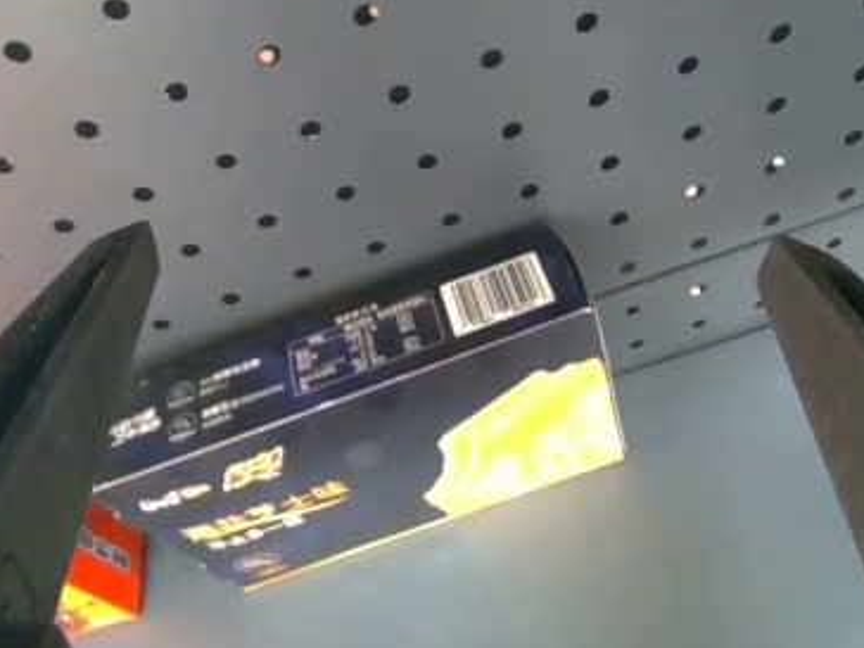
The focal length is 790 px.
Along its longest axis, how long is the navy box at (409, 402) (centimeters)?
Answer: 15.6
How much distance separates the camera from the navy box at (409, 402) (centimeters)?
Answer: 23.3
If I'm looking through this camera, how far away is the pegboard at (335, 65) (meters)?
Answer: 0.196
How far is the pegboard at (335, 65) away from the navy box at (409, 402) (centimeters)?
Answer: 9.8
